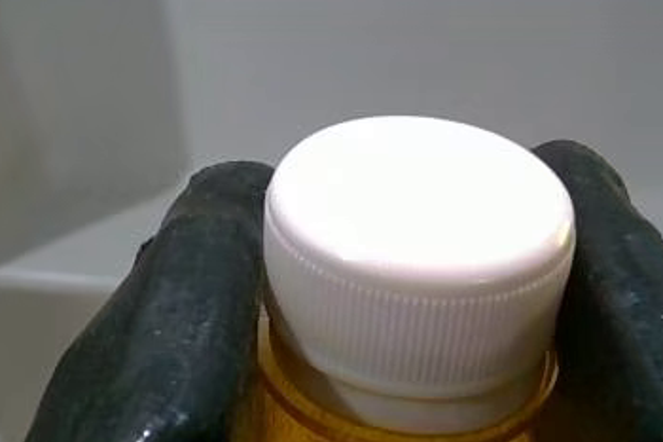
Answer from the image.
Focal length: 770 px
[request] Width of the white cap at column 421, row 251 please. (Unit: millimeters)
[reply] 27
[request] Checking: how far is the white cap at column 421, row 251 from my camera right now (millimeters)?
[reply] 63
